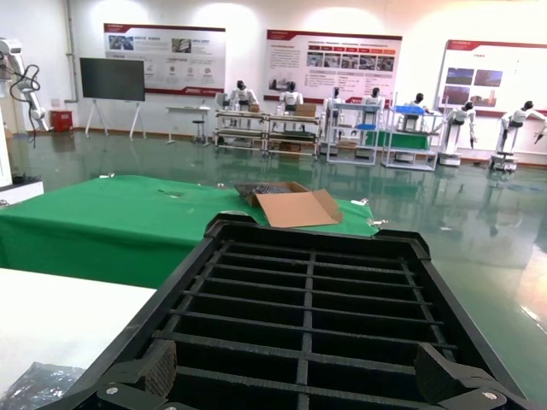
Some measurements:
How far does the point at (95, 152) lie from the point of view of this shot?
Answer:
approximately 5.465 m
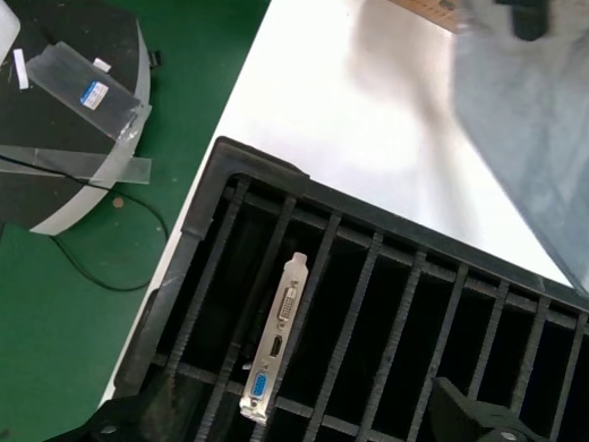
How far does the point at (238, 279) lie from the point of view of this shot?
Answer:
approximately 0.432 m
